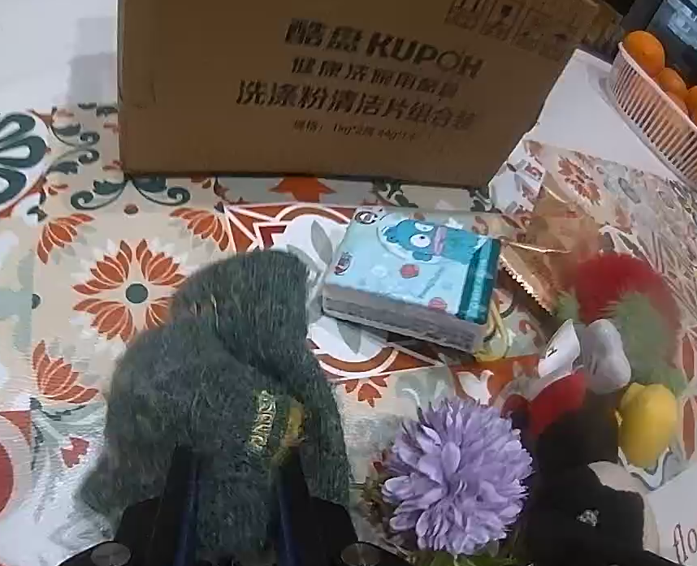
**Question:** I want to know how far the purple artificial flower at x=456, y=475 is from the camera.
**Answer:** 0.147 meters

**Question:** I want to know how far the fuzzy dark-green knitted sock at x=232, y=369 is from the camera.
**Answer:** 0.134 meters

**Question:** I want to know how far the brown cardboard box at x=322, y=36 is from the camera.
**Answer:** 0.198 meters

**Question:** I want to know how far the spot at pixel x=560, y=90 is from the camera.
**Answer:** 0.542 meters

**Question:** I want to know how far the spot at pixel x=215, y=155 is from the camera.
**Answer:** 0.238 meters

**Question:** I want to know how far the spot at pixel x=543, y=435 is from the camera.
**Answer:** 0.179 meters

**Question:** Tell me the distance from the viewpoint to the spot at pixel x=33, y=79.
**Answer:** 0.261 meters

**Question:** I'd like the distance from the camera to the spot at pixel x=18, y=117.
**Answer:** 0.238 meters

